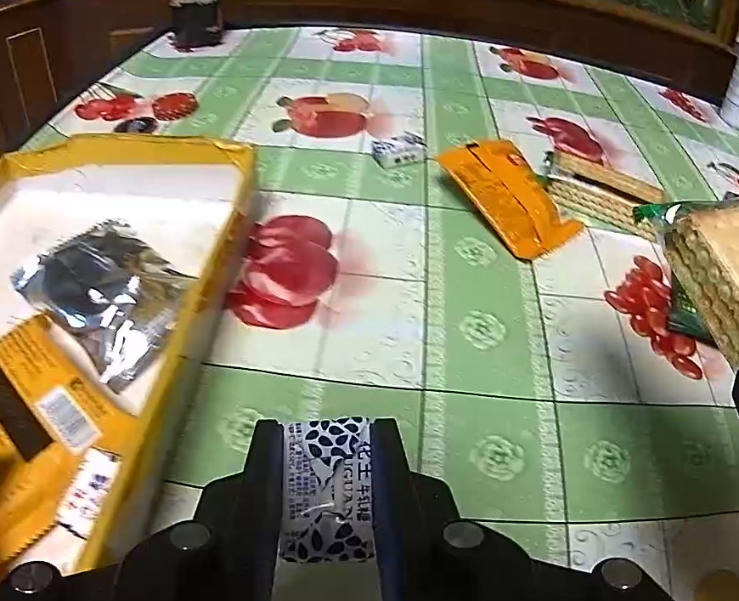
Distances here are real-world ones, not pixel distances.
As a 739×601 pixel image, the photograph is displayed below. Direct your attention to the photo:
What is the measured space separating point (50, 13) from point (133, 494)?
1424 millimetres

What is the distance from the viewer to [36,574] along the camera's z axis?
0.193 ft

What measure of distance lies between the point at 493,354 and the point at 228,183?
16.9cm

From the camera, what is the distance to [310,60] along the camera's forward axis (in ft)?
1.601

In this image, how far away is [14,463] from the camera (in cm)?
15.2

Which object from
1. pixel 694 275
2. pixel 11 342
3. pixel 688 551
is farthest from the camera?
pixel 11 342

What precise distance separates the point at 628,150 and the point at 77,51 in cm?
135.2

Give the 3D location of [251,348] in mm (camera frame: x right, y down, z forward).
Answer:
(-52, 22, 229)

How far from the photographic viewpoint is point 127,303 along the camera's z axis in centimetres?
20.9

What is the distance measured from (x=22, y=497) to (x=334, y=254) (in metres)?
0.192

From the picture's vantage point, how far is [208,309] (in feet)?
0.673

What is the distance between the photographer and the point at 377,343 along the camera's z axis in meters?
0.238

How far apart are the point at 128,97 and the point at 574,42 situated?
112.5 cm

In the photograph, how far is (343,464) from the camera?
107 mm

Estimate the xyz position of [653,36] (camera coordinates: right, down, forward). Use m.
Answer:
(0.751, -0.673, 1.086)

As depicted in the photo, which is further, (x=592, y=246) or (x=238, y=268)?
(x=592, y=246)

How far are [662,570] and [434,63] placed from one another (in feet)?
1.617

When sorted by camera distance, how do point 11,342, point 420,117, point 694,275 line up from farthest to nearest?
point 420,117 → point 11,342 → point 694,275

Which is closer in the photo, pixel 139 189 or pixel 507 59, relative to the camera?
pixel 139 189

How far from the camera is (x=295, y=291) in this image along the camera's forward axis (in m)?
0.256

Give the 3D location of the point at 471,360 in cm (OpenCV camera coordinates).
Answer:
(4.6, 2.7, 23.4)

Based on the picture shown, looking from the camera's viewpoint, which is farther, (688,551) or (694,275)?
(688,551)

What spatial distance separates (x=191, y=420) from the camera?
0.199 meters
